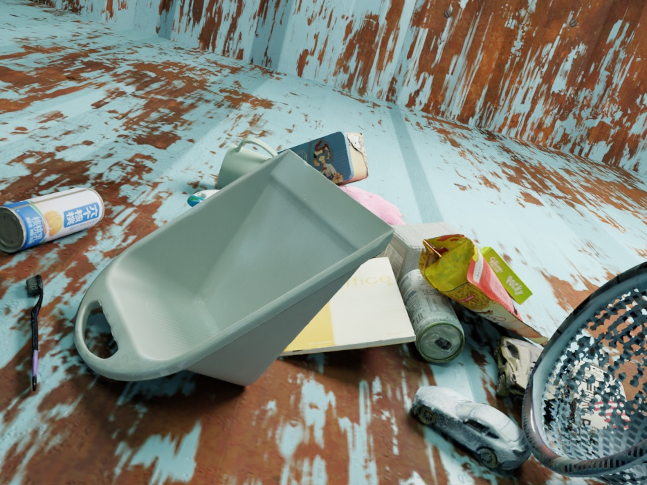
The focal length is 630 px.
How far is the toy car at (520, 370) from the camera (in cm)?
74.3
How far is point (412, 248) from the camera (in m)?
0.87
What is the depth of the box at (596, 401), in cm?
70.3
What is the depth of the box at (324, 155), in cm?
112.4
